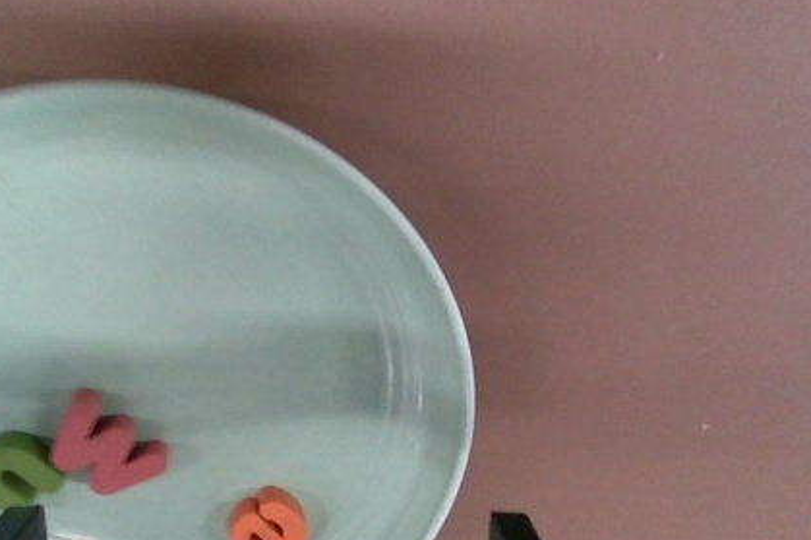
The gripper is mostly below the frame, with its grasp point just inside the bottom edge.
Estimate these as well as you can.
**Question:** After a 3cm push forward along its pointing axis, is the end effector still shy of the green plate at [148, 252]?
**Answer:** Yes.

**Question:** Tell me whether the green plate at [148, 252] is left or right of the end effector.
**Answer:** Left.

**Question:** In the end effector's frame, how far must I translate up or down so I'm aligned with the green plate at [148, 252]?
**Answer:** Up 5.4cm.

